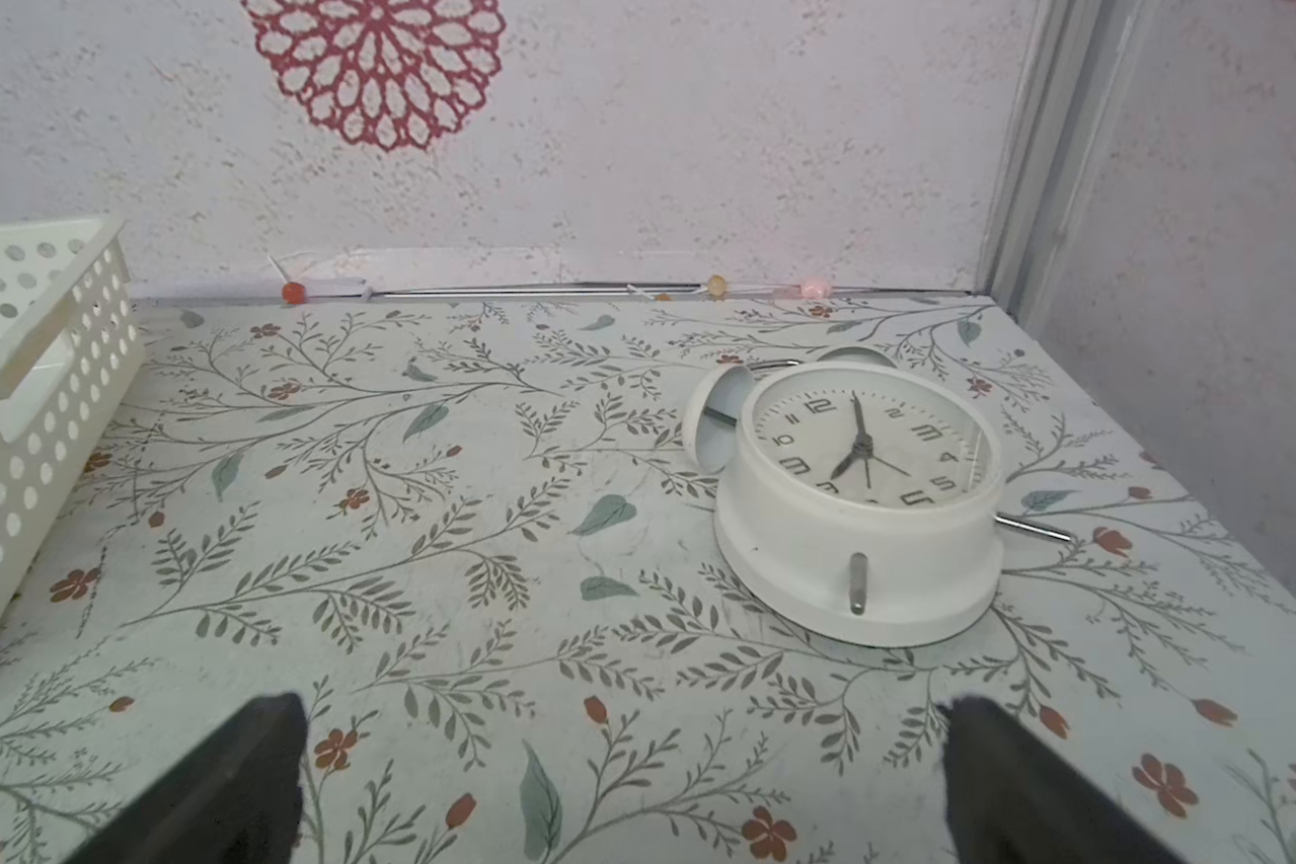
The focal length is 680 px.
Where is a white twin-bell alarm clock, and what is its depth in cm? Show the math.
Position in the image: (861, 468)
Opposite edges: (829, 352), (870, 644)
Size in the image = √((870 − 829)² + (644 − 352)²) = 295 px
Real size ≈ 12.1 cm
Distance from the camera = focal length × real size / size in the image = 680 × 12.1 / 295 = 27.9 cm
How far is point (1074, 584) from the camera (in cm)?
27.6
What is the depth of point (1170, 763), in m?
0.22
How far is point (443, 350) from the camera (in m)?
0.42
